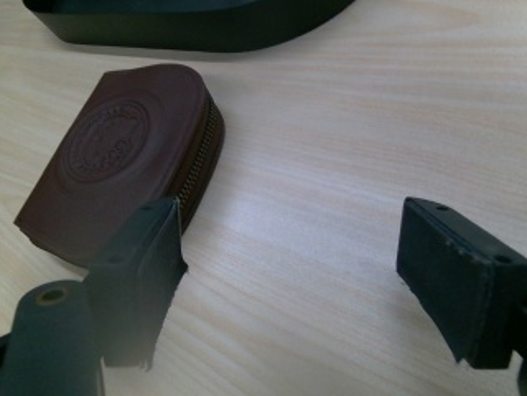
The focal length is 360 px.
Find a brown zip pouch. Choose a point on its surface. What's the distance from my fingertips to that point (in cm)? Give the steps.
Where the fingertips would meet: pixel (286, 218), depth ≈ 11.2 cm
Brown zip pouch: pixel (135, 155), depth ≈ 16.1 cm
Forward = object depth - fingertip depth = 16.1 - 11.2 = 4.9 cm
Right of the fingertips ≈ -6.4 cm
Down from the fingertips ≈ -2.5 cm
Distance = sqrt(forward^2 + right^2 + down^2) = sqrt(4.9^2 + (-6.4)^2 + (-2.5)^2) = 8.4 cm
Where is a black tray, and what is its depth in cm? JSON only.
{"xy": [193, 25], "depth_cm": 20.2}
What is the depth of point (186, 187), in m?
0.16
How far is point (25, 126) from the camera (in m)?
0.25
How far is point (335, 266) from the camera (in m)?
0.14
